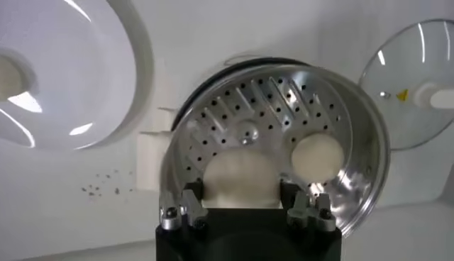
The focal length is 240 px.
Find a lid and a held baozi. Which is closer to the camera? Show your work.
Lid: pixel (415, 79), depth ≈ 51.2 cm
Held baozi: pixel (240, 177), depth ≈ 22.6 cm
Depths: 22.6 < 51.2
Closer: held baozi
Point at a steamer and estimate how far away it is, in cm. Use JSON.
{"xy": [355, 128], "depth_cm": 34.9}
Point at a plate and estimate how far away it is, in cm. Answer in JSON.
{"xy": [107, 71], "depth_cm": 41.4}
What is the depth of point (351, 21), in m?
0.452
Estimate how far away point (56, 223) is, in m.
0.527
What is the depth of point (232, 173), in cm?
22.7
